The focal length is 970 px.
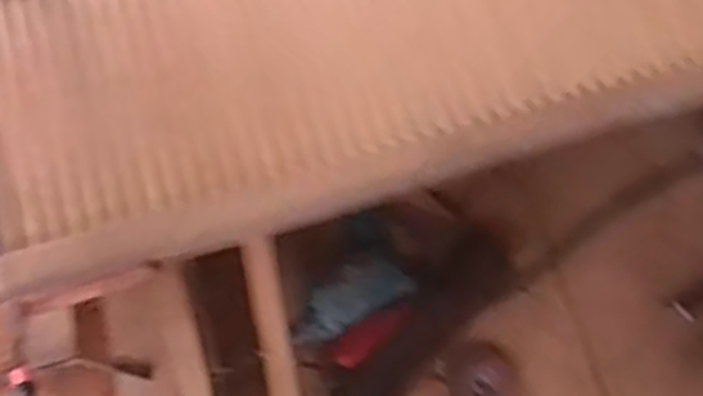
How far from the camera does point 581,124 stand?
4.108 feet

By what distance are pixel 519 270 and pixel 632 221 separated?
0.198 metres

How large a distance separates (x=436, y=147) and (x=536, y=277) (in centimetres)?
28.3

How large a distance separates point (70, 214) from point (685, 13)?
35.36 inches

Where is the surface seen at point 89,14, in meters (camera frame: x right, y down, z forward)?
(-0.356, -0.248, 1.281)

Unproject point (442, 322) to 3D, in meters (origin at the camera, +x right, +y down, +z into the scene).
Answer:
(0.119, 0.161, 1.316)

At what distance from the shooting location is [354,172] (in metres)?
1.209

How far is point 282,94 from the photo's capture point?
1315mm

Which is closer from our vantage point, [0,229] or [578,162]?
[0,229]

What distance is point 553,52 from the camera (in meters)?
1.379

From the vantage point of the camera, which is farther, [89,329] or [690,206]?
[690,206]

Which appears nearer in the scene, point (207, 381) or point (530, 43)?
point (207, 381)

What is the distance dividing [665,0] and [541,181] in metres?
0.314

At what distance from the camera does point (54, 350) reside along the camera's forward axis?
1214 mm

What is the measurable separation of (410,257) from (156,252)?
33.5 centimetres

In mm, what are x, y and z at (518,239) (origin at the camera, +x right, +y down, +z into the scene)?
(231, 56, 1385)

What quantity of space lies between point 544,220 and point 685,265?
0.663 feet

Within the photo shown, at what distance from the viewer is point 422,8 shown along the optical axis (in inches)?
53.85

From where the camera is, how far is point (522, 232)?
54.62 inches

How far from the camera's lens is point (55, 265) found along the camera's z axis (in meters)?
1.141

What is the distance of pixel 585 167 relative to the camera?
1.414 metres
